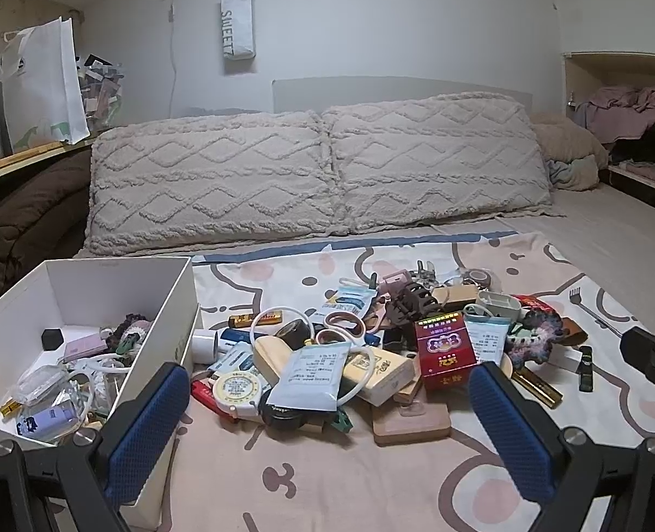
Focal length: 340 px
For this image, determine the depth of the point at [364, 31]. I need it in centimeters. A rough figure will do.
about 106 cm
Give the depth of the point at [414, 38] relative to the camera. I need it in centimeters. A rough figure will do.
about 108 cm
Compute the depth of the point at [525, 104] in camera coordinates. I need it in centimeters. A rough figure will do.
about 122 cm
Given the point at [72, 87] and the point at [612, 306], return the one farther from the camera.
the point at [72, 87]
In this picture, how far from the camera is the point at [480, 214] (centimeters)? A rough figure will do.
about 81 cm
Camera-to-point at [122, 463] range (centimeters)? A rough figure will do.
about 6 cm
